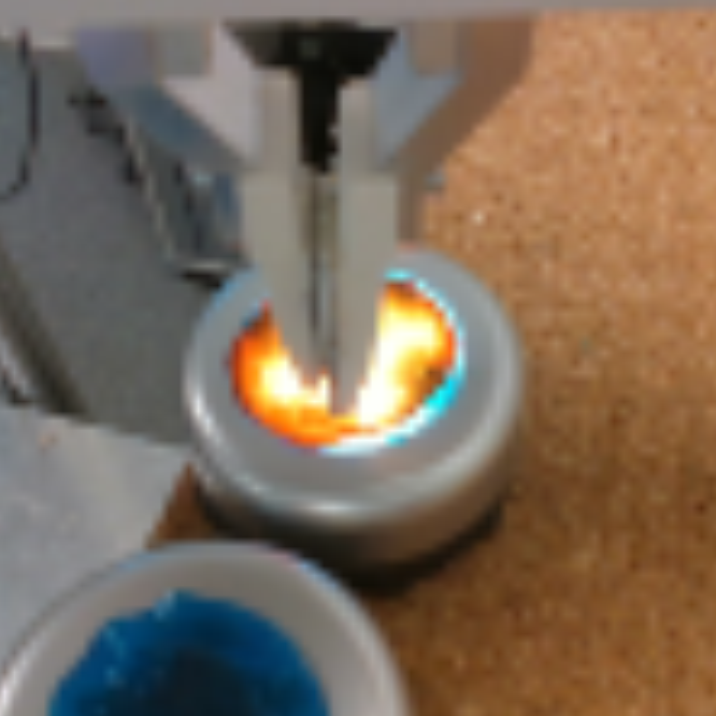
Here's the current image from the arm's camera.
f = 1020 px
Is the point at (295,662) more than 30 centimeters from where the picture was taken?
no
I'm trying to tell which is farther from the camera, the point at (449,343) or the point at (4,585).
the point at (4,585)
How far are the point at (130,691) and the point at (295,662) from each other?
2.4 centimeters
distance from camera to the point at (130,691)?
14.9 centimeters
Could you estimate how far the point at (43,198) is from the camera?
219.4 centimeters
Of the point at (662,62) and the point at (72,498), which lies nearer to the camera?
the point at (662,62)
Please compute the straight-line distance between the point at (43,198) and the point at (4,585).
164.7 centimeters
